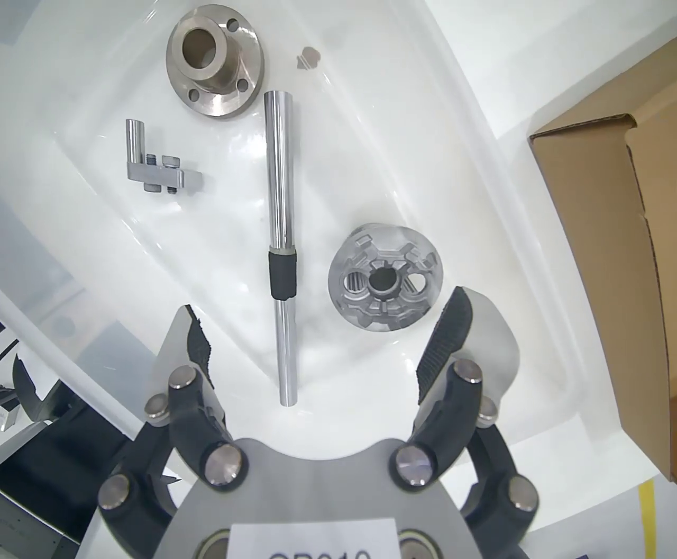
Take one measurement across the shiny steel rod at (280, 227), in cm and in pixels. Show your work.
Physical size ≈ 25.7 cm
Edge pixels: (277, 91), (286, 406)
Apparent size = √((286 − 277)² + (406 − 91)²) = 315 px
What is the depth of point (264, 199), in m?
0.189
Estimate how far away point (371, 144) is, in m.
0.173
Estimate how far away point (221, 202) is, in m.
0.190
